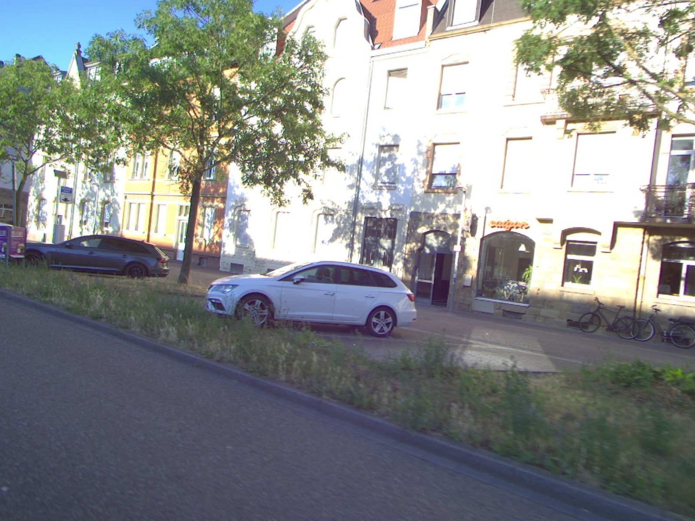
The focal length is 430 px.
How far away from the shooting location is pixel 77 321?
749 centimetres

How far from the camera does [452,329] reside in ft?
38.9

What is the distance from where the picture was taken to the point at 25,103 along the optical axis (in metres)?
18.9

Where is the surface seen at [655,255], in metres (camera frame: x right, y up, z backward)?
(10.11, 0.15, -13.46)

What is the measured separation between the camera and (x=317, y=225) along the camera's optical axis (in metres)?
21.7

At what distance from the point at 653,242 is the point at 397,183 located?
10.1m

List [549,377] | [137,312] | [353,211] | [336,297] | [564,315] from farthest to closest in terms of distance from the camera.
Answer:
1. [353,211]
2. [564,315]
3. [336,297]
4. [137,312]
5. [549,377]

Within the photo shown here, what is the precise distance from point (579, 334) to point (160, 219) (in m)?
26.4

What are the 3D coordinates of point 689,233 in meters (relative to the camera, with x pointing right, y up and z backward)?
(10.89, 0.84, -13.03)

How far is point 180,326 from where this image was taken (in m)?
7.02

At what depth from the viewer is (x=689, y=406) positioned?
5.27 meters

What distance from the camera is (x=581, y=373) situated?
690 cm

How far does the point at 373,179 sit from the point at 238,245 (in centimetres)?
931

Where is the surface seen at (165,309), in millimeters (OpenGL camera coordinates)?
(-3018, -789, -7337)

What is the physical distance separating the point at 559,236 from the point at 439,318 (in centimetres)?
513

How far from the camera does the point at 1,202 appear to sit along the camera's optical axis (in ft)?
174

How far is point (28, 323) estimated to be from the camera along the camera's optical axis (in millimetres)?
7067

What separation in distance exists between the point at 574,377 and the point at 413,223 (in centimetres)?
1259

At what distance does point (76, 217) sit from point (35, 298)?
103ft

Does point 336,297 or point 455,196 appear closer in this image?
point 336,297

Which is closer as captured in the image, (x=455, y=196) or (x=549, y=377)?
(x=549, y=377)

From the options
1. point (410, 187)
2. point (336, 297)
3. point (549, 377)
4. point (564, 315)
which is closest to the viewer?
point (549, 377)

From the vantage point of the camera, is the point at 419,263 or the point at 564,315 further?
the point at 419,263
